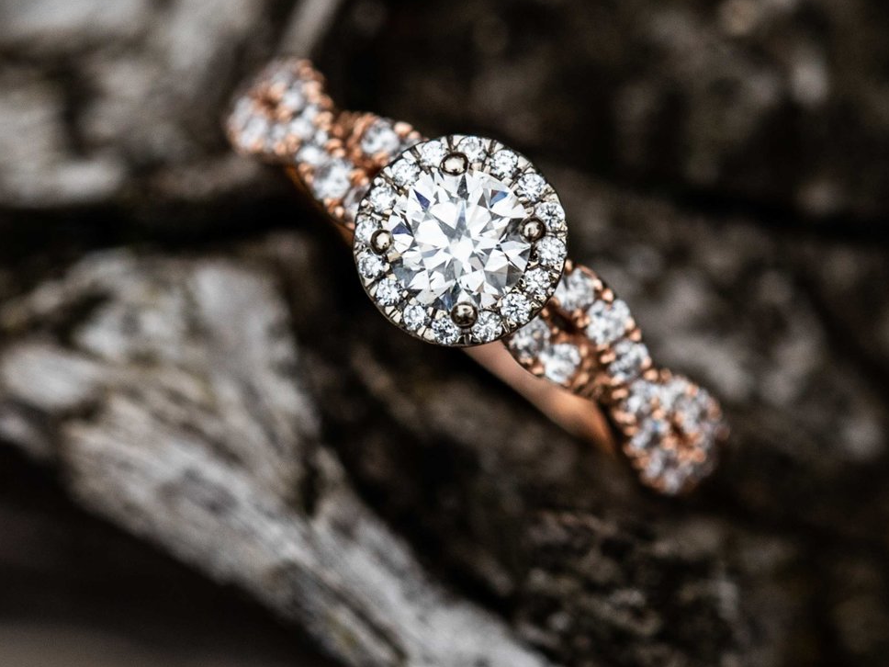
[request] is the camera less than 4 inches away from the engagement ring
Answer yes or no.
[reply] yes
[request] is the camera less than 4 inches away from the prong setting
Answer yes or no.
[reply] yes
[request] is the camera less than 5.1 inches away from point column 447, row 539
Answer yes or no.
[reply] yes
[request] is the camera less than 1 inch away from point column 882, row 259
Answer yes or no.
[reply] no
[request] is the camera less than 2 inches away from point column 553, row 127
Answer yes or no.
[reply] no
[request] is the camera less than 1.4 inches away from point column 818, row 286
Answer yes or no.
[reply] no
